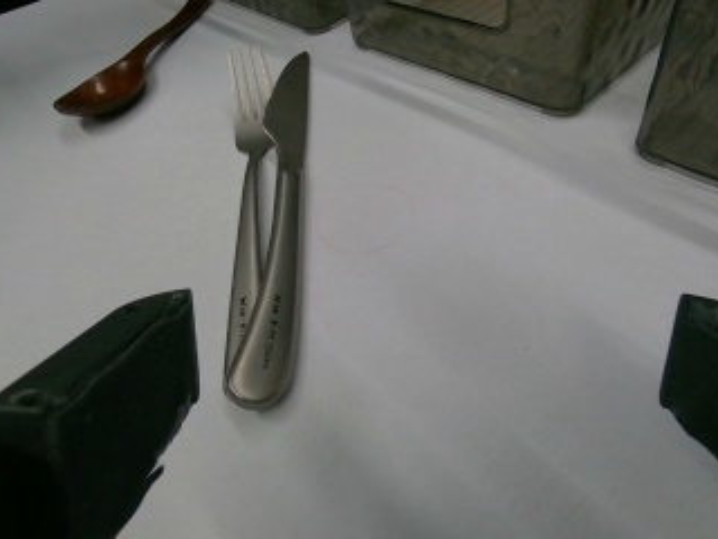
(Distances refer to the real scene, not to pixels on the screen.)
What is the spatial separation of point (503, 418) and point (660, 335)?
5.4 cm

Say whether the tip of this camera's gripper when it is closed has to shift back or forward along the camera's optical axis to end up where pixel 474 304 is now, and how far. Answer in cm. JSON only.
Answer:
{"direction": "forward", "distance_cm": 4.6}

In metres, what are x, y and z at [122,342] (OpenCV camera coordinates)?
(-0.033, 0.010, 0.068)

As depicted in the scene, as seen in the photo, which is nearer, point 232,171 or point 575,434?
point 575,434

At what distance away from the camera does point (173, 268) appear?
0.195 metres

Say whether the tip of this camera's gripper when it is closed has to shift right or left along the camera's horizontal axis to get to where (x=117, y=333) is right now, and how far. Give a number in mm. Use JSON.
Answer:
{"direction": "left", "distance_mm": 48}

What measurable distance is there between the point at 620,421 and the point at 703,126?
0.111 meters

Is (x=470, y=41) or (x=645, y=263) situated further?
(x=470, y=41)

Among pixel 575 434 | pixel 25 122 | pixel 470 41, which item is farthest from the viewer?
pixel 25 122

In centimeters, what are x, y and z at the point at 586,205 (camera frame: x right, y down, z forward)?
(8.4, -2.4, 17.6)

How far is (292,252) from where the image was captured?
18.4 centimetres

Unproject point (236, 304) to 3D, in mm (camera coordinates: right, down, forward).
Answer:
(-43, 12, 172)

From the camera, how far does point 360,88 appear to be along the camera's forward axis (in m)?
0.256

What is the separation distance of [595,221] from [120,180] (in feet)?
0.709

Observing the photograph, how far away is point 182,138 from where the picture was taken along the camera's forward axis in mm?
258

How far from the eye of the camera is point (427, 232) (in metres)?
0.182

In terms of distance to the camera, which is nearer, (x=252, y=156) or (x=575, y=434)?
(x=575, y=434)

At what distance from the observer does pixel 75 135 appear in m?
0.280

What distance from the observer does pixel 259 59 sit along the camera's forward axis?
0.300 meters

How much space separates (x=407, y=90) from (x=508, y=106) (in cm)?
5.3

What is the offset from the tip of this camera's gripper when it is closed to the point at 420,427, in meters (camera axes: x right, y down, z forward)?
(0.004, 0.036, 0.024)

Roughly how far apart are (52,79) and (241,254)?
0.826 ft

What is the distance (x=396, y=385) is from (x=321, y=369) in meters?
0.024

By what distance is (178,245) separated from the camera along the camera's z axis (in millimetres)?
203

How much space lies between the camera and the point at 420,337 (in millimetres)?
154

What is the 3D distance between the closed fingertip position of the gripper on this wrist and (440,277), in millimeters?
58

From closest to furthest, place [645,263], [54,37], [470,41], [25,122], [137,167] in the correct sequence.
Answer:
1. [645,263]
2. [470,41]
3. [137,167]
4. [25,122]
5. [54,37]
